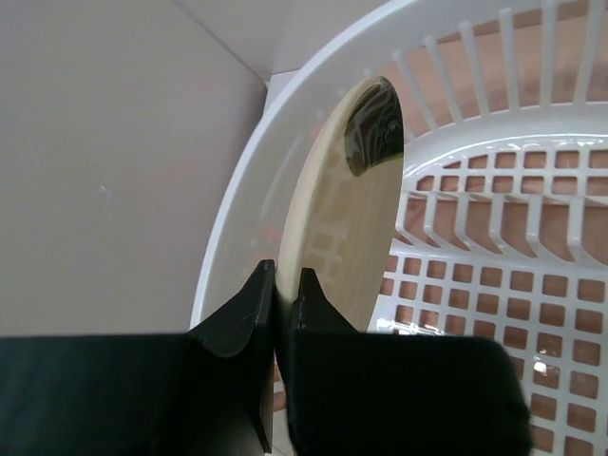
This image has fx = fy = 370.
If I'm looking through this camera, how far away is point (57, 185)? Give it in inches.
12.5in.
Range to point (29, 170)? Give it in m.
0.300m.
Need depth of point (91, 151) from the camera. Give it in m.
0.339m.
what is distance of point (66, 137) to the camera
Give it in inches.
12.6in.
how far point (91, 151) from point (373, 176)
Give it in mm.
284mm.
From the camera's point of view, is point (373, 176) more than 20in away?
No.
